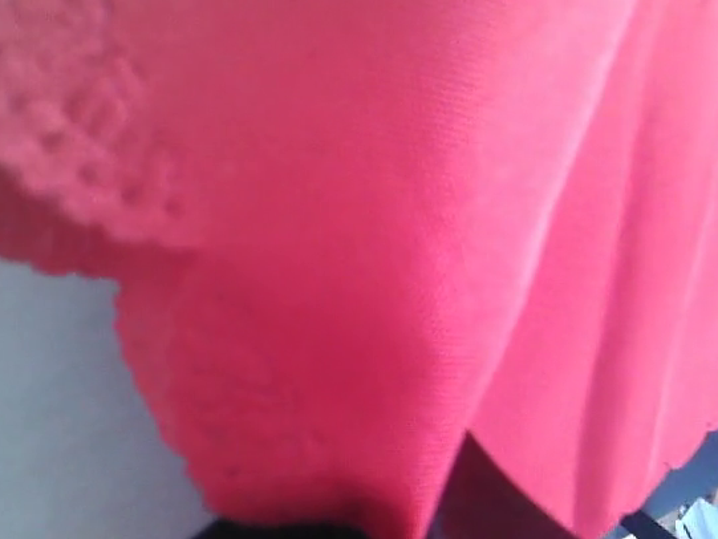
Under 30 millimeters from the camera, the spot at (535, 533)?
No
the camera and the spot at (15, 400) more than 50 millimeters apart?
Yes
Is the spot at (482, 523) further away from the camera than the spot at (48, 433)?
No
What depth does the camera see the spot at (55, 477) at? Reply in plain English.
Looks like 119 millimeters.
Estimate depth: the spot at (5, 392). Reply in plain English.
It's roughly 106 millimeters from the lens.
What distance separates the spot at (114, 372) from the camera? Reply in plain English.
Roughly 115 millimeters.
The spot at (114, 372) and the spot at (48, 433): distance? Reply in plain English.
Roughly 14 millimeters in a straight line.
